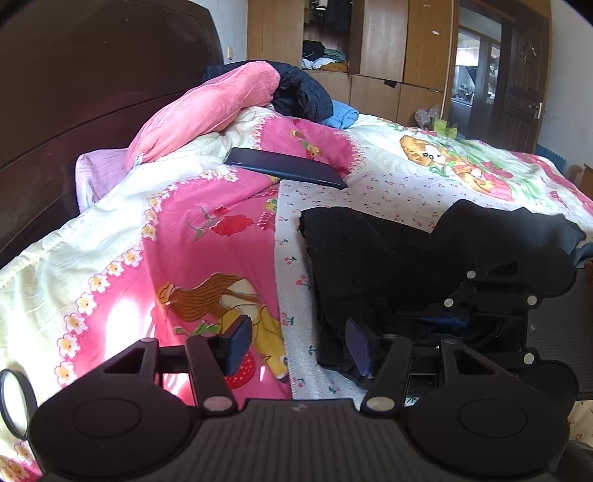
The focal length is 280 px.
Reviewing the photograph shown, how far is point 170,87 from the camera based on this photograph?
26.59 inches

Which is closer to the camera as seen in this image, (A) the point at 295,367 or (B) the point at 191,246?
(A) the point at 295,367

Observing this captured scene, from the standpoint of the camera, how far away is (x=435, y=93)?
6.013ft

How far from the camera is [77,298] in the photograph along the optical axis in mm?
203

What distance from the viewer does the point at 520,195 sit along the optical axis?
58.3 cm

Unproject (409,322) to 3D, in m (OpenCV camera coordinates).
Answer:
(0.081, 0.048, 0.187)

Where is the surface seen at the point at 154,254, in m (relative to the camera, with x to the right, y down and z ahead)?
(-0.144, -0.002, 0.252)

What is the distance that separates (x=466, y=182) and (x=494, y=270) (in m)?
0.582

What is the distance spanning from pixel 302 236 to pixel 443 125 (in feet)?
7.085

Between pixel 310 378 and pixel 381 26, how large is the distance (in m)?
2.393

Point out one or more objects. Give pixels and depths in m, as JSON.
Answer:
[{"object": "pink pillow", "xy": [208, 111], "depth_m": 0.455}, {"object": "cartoon bedspread", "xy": [193, 267], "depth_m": 0.259}, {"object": "dark flat tablet", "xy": [285, 172], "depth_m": 0.511}, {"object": "black pants", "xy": [374, 256], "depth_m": 0.251}, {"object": "dark jacket", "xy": [300, 95], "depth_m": 0.722}, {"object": "dark wooden headboard", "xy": [93, 74], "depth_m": 0.360}]

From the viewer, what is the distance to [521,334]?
0.408ft

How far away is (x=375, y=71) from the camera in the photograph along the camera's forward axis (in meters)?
1.791

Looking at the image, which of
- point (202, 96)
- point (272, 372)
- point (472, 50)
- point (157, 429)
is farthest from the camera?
point (472, 50)

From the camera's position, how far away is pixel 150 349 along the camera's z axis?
82 mm

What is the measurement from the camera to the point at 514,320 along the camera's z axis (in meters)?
0.132

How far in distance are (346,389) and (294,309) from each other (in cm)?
8.2

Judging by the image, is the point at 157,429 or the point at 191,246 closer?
the point at 157,429
